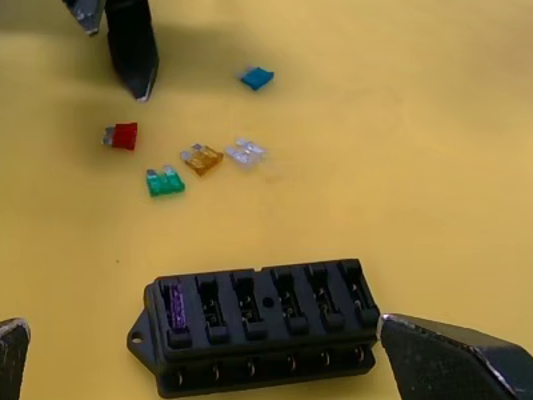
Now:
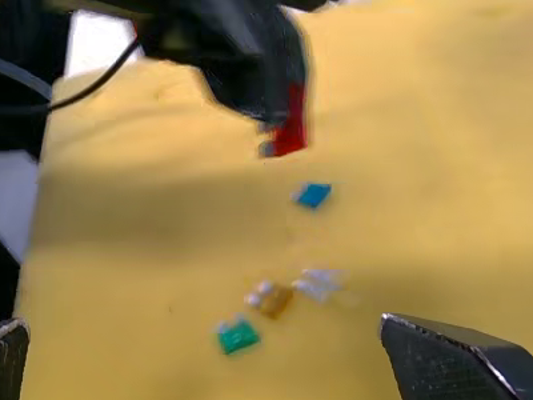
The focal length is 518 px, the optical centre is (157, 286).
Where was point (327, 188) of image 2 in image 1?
[270, 75]
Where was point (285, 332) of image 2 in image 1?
[209, 187]
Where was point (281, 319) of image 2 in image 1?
[208, 176]
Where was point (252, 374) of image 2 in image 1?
[173, 215]
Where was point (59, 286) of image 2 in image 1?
out of view
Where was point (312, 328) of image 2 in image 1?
[233, 188]
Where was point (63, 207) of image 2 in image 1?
[10, 35]
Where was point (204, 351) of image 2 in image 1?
[132, 189]
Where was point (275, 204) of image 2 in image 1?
[220, 78]
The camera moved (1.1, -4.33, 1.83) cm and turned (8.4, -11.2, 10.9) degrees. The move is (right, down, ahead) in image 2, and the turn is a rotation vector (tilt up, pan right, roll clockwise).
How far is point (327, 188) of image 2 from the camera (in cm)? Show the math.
In image 1: (270, 75)
Lens distortion: small
Without the rotation = (270, 75) rotated by (-8.4, 11.2, -10.9) degrees = (337, 123)
Parallax in y = 123 - 188 = -65 px
Pixels from centre = 123 - 286 = -163 px
Depth = (focal length * move down - pixels from centre * move ahead) / parallax = (518 * (-4.33) - (-163) * 1.83) / (-65) = (-2242.94 - (-298.29)) / (-65) = -1944.65 / (-65) = 29.9 cm
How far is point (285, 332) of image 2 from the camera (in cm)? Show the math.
In image 1: (209, 187)
Lens distortion: small
Without the rotation = (209, 187) rotated by (-8.4, 11.2, -10.9) degrees = (299, 244)
Parallax in y = 244 - 332 = -88 px
Pixels from centre = 244 - 286 = -42 px
Depth = (focal length * move down - pixels from centre * move ahead) / parallax = (518 * (-4.33) - (-42) * 1.83) / (-88) = (-2242.94 - (-76.86)) / (-88) = -2166.08 / (-88) = 24.6 cm
